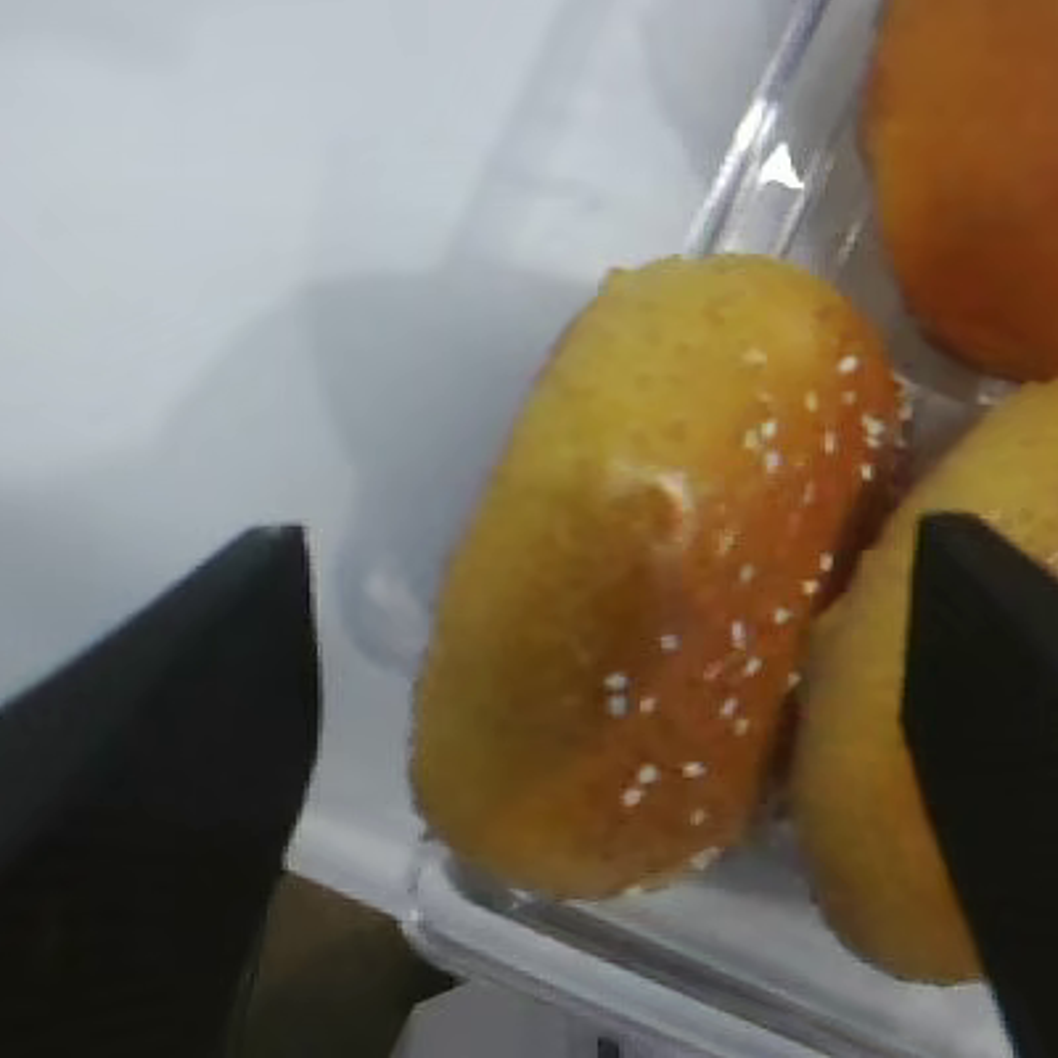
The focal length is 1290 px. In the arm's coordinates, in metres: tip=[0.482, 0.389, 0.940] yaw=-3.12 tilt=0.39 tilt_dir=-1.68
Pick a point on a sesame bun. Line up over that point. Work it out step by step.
Sesame bun: pixel (651, 572)
Going straight down, the gripper lands at: (594, 605)
Gap right in the picture: about 0.006 m
Gap up in the picture: about 0.004 m
Picture right, in the arm's axes = (cos(yaw), sin(yaw)) = (cos(-3.12), sin(-3.12)) = (-1.000, -0.022)
Picture up, in the arm's axes = (-sin(yaw), cos(yaw)) = (0.022, -1.000)
Move = gap right * picture right + gap up * picture up = 0.006 * (-1.000, -0.022) + 0.004 * (0.022, -1.000) = (-0.006, -0.004) m
New position = tip + move = (0.482, 0.389) + (-0.006, -0.004) = (0.476, 0.385) m
Distance to move = sqrt((-0.006)^2 + (-0.004)^2) = 0.007 m
Lined up already (within 0.02 m)? 0.007 < 0.02, so yes
